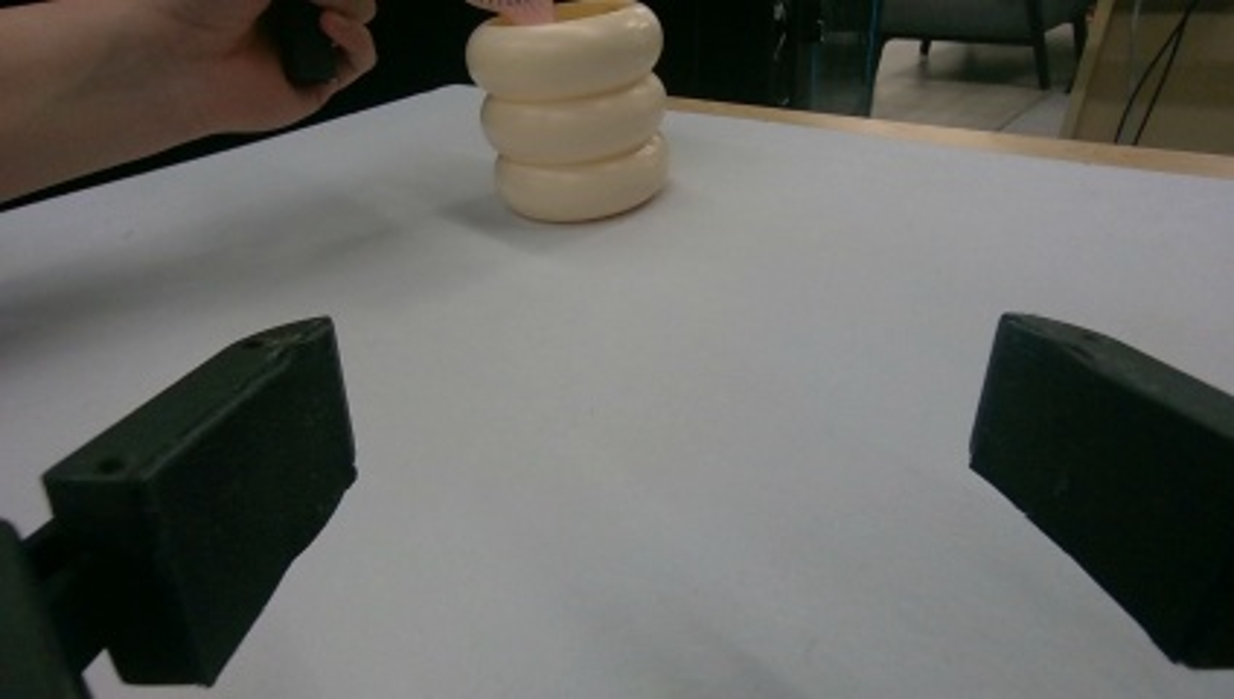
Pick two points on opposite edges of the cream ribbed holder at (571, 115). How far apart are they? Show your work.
Physical size ≈ 9.9 cm
Edge pixels: (483, 133), (664, 91)
Size in pixels = √((664 − 483)² + (133 − 91)²) = 186 px
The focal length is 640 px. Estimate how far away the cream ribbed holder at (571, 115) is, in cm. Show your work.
Depth = focal length × physical size ÷ size in pixels = 640 × 9.9 ÷ 186 = 34.1 cm
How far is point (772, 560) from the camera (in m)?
0.160
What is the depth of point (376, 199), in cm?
41.9
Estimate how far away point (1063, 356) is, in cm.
7.6
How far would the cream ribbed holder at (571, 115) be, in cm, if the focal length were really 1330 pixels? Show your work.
Depth = focal length × physical size ÷ size in pixels = 1330 × 9.9 ÷ 186 = 70.8 cm
